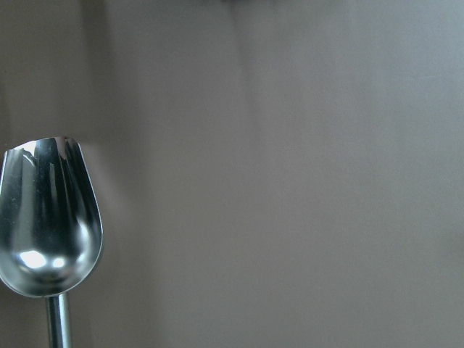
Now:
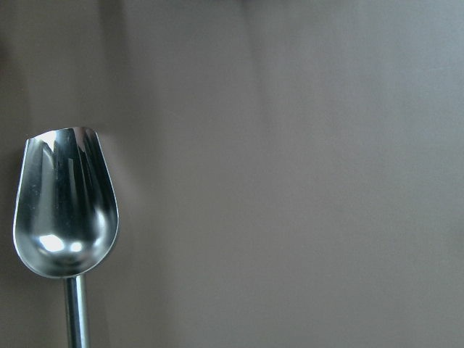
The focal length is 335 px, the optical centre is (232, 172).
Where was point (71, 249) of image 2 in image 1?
[53, 264]
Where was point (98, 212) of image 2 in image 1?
[82, 224]
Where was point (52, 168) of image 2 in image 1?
[33, 180]
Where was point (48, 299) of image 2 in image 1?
[31, 315]
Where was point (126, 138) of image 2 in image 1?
[111, 148]
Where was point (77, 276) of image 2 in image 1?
[60, 295]
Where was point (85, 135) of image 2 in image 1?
[67, 145]
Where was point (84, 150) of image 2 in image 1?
[66, 160]
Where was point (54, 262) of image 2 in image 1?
[36, 279]
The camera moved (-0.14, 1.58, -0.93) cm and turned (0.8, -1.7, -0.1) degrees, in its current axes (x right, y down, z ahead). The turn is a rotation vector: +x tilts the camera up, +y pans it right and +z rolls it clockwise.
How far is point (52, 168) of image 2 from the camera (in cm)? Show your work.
In image 1: (33, 180)
Lens distortion: small
Corrected for the turn = (33, 180) rotated by (-0.8, 1.7, 0.1) degrees = (46, 184)
Shift in y = 184 - 168 = 16 px
Pixels from centre = 184 - 172 = 12 px
Depth = (focal length · move down - pixels from centre · move ahead) / shift = (335 · 1.58 - 12 · (-0.93)) / 16 = (529.3 - (-11.16)) / 16 = 540.46 / 16 = 33.8 cm
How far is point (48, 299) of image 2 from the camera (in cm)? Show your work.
In image 1: (31, 315)
Lens distortion: small
Corrected for the turn = (31, 315) rotated by (-0.8, 1.7, 0.1) degrees = (43, 318)
Shift in y = 318 - 299 = 19 px
Pixels from centre = 318 - 172 = 146 px
Depth = (focal length · move down - pixels from centre · move ahead) / shift = (335 · 1.58 - 146 · (-0.93)) / 19 = (529.3 - (-135.78)) / 19 = 665.08 / 19 = 35.0 cm
